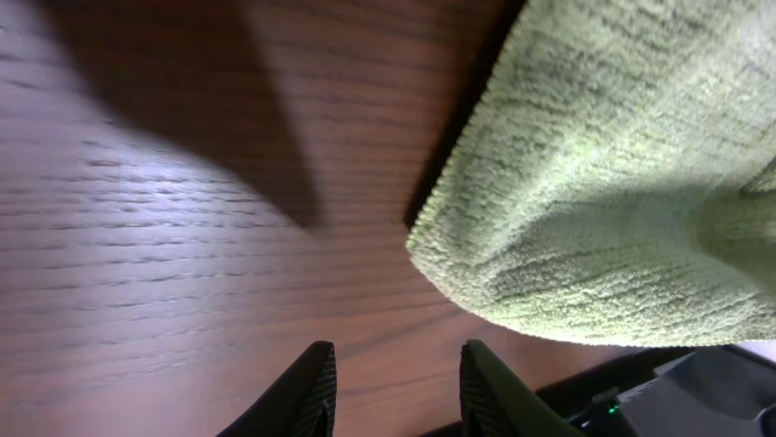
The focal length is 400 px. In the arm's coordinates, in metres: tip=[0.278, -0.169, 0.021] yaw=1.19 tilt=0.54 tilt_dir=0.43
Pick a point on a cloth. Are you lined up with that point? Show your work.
Cloth: at (618, 182)
Going straight down, the gripper lands at: (341, 254)
Offset right in the image ≈ 0.099 m
Offset up in the image ≈ 0.002 m
Image right, in the arm's axes = (cos(yaw), sin(yaw)) = (cos(1.19), sin(1.19)) = (0.372, 0.928)
Image up, in the arm's axes = (-sin(yaw), cos(yaw)) = (-0.928, 0.372)
Move = offset right · image right + offset up · image up = 0.099 · (0.372, 0.928) + 0.002 · (-0.928, 0.372) = (0.035, 0.093) m
Goal = tip + move = (0.278, -0.169) + (0.035, 0.093) = (0.313, -0.076) m
Distance to move = √(0.035² + 0.093²) = 0.099 m
Lined up (within 0.02 m)? 0.099 ≥ 0.02, so no
